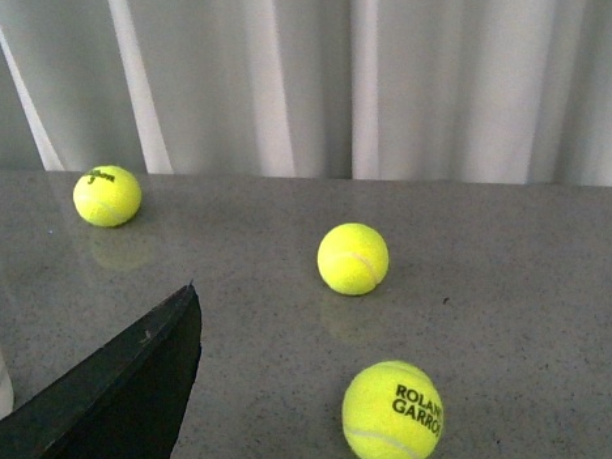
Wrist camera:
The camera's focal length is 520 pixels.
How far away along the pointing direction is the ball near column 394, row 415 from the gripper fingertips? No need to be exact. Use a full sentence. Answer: For the fingertips to be even with the ball near column 394, row 415, the arm must advance 136 millimeters.
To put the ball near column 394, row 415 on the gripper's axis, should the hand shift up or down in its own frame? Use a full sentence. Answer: In the tool frame, pointing straight at the ball near column 394, row 415 requires the gripper to move down.
